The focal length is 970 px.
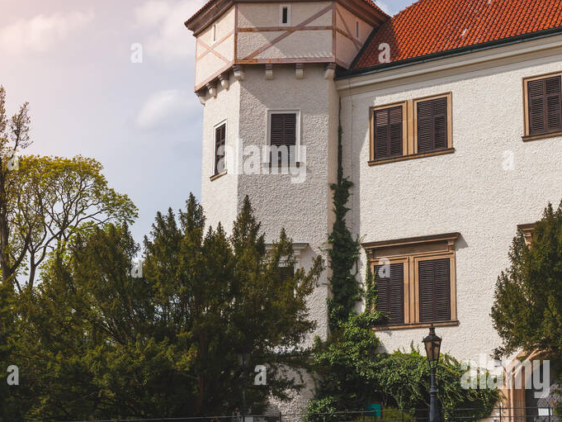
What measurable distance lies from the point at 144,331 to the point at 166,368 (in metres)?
1.00

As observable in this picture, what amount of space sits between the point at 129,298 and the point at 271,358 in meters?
3.08

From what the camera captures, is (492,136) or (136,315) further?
(492,136)

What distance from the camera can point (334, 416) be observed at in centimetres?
2436

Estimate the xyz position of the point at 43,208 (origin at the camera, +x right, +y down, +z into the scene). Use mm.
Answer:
(-9524, -101, 38536)

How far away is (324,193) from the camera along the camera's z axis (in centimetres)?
2757

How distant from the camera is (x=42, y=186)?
1527 inches

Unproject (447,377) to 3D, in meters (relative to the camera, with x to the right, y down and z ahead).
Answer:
(4.09, 4.09, 23.84)

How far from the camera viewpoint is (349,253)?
2711cm

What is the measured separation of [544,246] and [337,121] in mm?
9528

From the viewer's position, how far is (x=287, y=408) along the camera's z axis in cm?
2540

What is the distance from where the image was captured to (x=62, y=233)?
38594 millimetres

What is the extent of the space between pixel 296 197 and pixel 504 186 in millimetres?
5883

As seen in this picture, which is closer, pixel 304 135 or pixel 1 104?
pixel 304 135

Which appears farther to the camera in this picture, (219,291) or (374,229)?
(374,229)

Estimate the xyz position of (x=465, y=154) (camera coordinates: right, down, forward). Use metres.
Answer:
(4.93, -1.51, 25.98)

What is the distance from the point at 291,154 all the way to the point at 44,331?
1115 cm

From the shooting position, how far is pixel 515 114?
25398mm

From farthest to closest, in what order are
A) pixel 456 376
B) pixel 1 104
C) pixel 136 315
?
1. pixel 1 104
2. pixel 456 376
3. pixel 136 315

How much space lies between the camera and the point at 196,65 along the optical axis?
30.7 m

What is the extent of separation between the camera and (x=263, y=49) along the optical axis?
92.7 feet

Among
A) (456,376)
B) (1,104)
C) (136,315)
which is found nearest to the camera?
(136,315)

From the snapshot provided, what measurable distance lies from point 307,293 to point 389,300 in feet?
21.9
